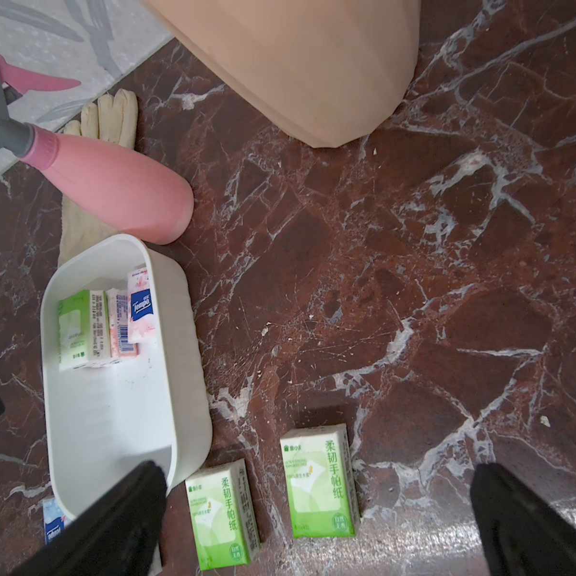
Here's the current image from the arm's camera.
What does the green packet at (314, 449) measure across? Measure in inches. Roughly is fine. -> 2
